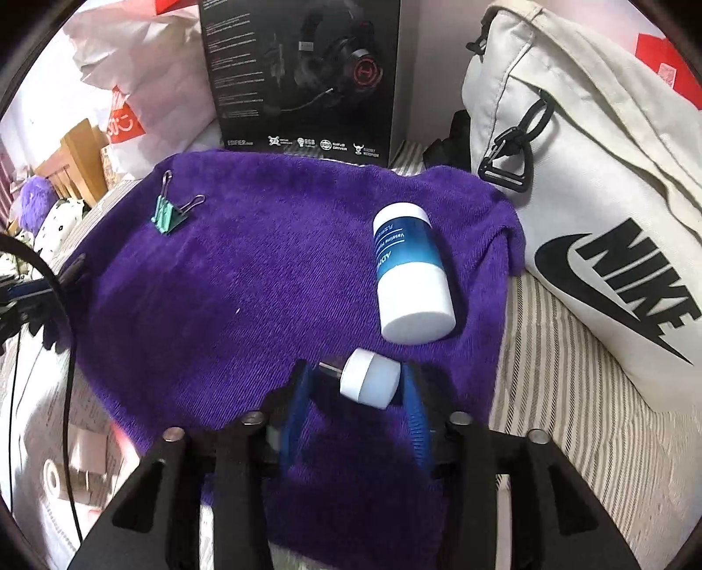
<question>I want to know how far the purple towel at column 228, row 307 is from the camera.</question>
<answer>About 15.1 centimeters.</answer>
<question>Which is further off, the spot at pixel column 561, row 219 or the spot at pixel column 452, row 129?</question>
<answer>The spot at pixel column 452, row 129 is further.</answer>
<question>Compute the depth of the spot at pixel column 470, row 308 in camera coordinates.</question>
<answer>Its depth is about 13.3 centimeters.</answer>
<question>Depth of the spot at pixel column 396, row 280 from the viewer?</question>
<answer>The camera is 12.3 centimeters from the spot at pixel column 396, row 280.</answer>
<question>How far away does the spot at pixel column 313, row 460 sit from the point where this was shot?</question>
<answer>The depth is 10.6 centimeters.</answer>
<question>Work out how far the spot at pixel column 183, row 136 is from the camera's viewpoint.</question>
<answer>It's 23.7 centimeters away.</answer>
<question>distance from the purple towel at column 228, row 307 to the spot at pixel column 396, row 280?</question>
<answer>My estimate is 10.1 centimeters.</answer>
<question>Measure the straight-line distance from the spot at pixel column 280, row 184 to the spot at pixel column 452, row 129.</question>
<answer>Best guess: 20.5 centimeters.</answer>
